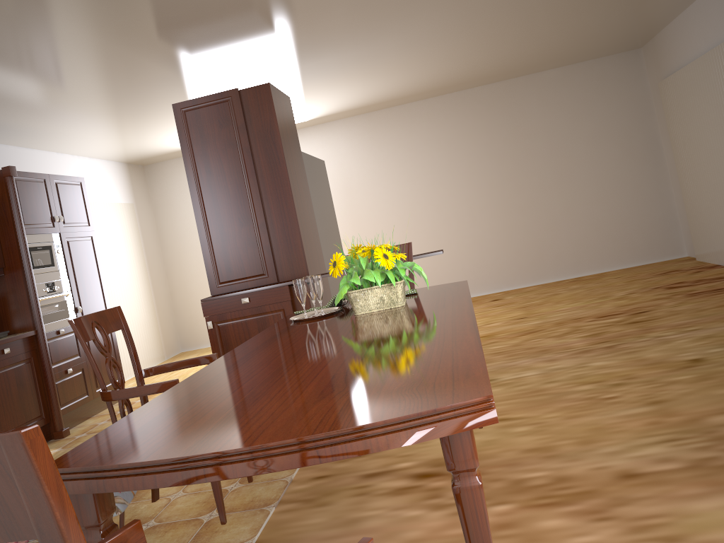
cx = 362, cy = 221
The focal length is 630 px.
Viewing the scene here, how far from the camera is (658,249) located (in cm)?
721

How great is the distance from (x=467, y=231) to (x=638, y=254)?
1.97 m

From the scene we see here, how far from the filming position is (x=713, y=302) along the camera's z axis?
4593 millimetres

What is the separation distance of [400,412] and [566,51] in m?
6.41

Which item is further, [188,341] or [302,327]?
[188,341]

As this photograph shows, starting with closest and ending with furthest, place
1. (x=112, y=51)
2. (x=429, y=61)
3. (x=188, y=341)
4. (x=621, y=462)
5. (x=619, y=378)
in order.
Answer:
1. (x=621, y=462)
2. (x=619, y=378)
3. (x=112, y=51)
4. (x=429, y=61)
5. (x=188, y=341)

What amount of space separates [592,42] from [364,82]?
2396 millimetres

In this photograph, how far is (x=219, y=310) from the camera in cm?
427

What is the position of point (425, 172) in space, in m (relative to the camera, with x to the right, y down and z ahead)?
(0.77, -0.59, 7.58)

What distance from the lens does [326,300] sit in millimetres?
4717

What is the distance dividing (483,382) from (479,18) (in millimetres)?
4290

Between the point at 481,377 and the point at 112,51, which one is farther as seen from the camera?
the point at 112,51

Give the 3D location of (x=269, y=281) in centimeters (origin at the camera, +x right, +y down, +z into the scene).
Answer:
(-65, 42, 439)

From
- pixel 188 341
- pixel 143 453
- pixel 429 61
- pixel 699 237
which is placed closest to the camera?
pixel 143 453

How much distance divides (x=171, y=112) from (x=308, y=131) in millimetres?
2353

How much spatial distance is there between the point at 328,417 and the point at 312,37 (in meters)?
3.83

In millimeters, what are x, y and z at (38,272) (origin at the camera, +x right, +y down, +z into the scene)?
(-2486, 392, 4803)

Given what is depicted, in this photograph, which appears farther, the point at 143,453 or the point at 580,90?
the point at 580,90

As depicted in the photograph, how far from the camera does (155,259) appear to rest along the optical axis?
7872mm

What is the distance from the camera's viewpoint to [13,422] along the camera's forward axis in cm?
422

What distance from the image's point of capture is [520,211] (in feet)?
24.4

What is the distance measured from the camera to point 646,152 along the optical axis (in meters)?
7.21

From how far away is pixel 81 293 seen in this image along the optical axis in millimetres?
5264
